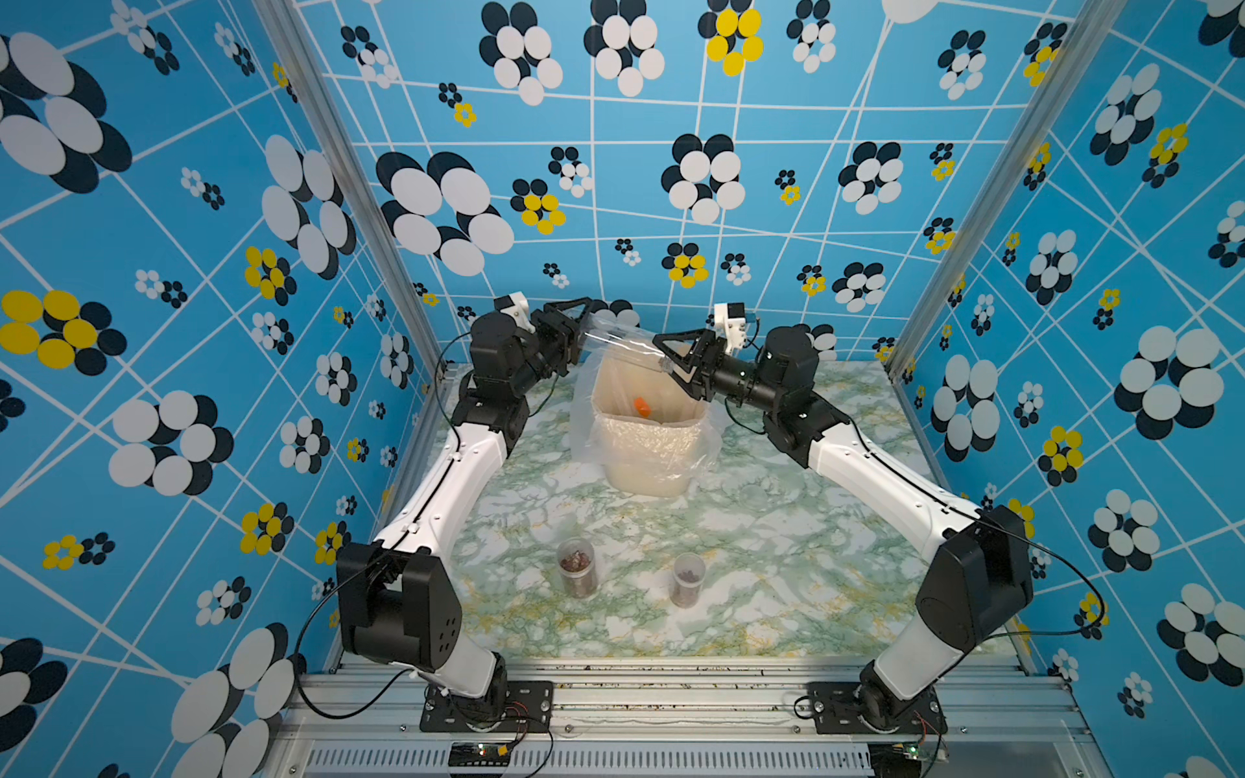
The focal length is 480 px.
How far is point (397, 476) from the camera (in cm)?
108.6
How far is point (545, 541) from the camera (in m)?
0.938
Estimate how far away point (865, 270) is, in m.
1.056
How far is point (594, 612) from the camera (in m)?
0.848
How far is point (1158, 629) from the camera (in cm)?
63.7
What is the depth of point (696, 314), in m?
1.149
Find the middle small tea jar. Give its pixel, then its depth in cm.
(688, 579), 77.0 cm
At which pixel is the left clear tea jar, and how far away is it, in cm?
(576, 555), 84.3 cm
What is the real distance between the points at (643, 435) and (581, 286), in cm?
47.1
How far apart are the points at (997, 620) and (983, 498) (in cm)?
59.9
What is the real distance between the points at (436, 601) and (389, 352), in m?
0.775
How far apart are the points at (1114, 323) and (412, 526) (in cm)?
97.7
